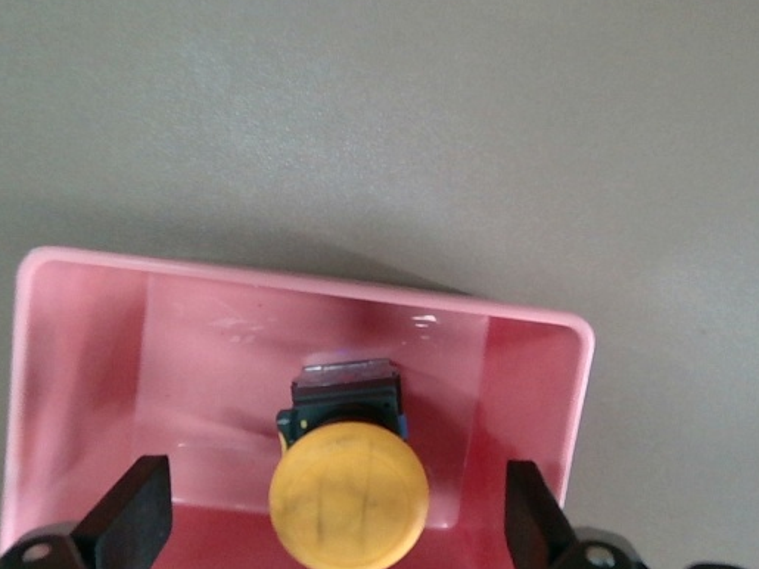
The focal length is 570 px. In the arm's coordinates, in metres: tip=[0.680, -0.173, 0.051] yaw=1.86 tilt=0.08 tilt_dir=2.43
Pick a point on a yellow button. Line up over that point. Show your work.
Yellow button: at (350, 491)
Where the gripper would land: (343, 473)
Gap right in the picture ~ 0.001 m
Gap up in the picture ~ 0.008 m (as if seen from straight overhead; perspective puts the point's pixel below the landing spot)
Picture right, in the arm's axes = (cos(yaw), sin(yaw)) = (cos(1.86), sin(1.86)) = (-0.285, 0.958)
Picture up, in the arm's axes = (-sin(yaw), cos(yaw)) = (-0.958, -0.285)
Move = gap right * picture right + gap up * picture up = 0.001 * (-0.285, 0.958) + 0.008 * (-0.958, -0.285) = (-0.008, -0.001) m
Target = tip + move = (0.680, -0.173) + (-0.008, -0.001) = (0.672, -0.174) m
Length of the move = sqrt((-0.008)**2 + (-0.001)**2) = 0.008 m
Lined up before the move (within 0.02 m)? 0.008 < 0.02, so yes
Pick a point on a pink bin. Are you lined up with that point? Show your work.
Pink bin: at (146, 355)
Where the gripper would land: (343, 473)
Gap right in the picture ~ -0.070 m
Gap up in the picture ~ 0.024 m
Picture right, in the arm's axes = (cos(yaw), sin(yaw)) = (cos(1.86), sin(1.86)) = (-0.285, 0.958)
Picture up, in the arm's axes = (-sin(yaw), cos(yaw)) = (-0.958, -0.285)
Move = gap right * picture right + gap up * picture up = -0.070 * (-0.285, 0.958) + 0.024 * (-0.958, -0.285) = (-0.003, -0.074) m
Target = tip + move = (0.680, -0.173) + (-0.003, -0.074) = (0.677, -0.247) m
Length of the move = sqrt((-0.003)**2 + (-0.074)**2) = 0.074 m
Lined up (within 0.02 m)? 0.074 >= 0.02, so no
